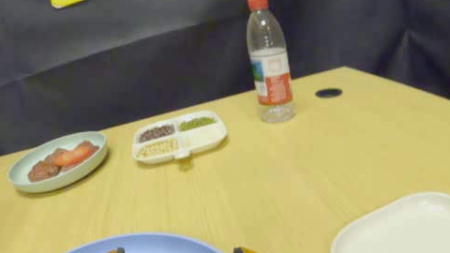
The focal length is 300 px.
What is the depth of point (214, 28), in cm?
80.6
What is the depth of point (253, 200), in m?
0.33
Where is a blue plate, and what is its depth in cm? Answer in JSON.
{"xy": [178, 250], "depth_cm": 24.5}
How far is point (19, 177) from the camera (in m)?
0.51
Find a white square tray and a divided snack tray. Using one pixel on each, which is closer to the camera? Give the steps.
White square tray: at (422, 250), depth ≈ 16.8 cm
Divided snack tray: at (180, 137), depth ≈ 53.7 cm
Depths: 16.8 < 53.7
Closer: white square tray
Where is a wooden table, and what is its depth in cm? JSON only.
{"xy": [291, 189], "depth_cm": 32.9}
